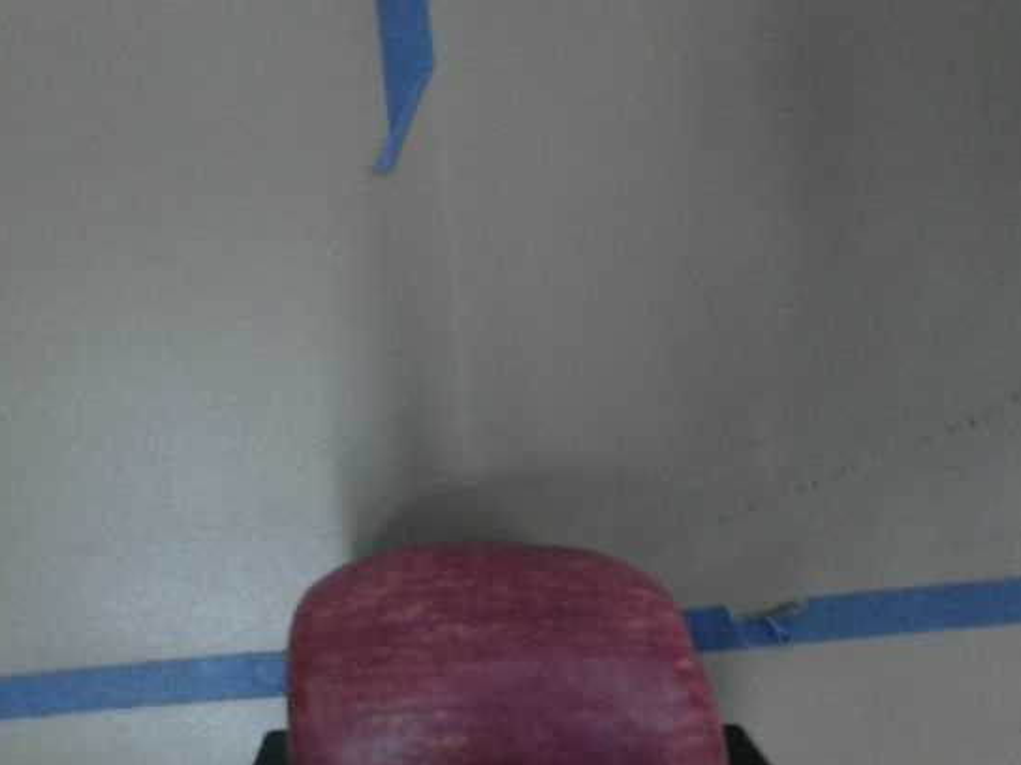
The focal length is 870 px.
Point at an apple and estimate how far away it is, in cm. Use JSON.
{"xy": [504, 728], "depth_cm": 12.8}
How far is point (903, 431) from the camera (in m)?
0.176
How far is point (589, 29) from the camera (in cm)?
16.7
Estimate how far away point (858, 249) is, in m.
0.171
